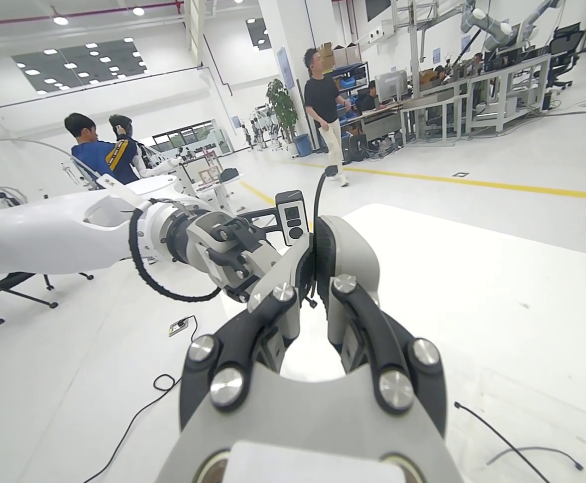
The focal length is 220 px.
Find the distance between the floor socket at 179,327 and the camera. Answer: Somewhere near 1.66 m.
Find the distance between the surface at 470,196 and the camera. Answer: Somewhere near 1.86 m.
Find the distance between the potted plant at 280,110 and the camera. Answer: Somewhere near 4.97 m.
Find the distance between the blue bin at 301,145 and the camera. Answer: Somewhere near 5.08 m.
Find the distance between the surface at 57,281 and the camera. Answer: Somewhere near 3.23 m.
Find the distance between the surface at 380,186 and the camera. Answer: Somewhere near 2.71 m.
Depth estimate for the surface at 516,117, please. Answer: Close to 3.01 m.
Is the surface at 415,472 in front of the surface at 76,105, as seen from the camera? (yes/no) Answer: Yes.
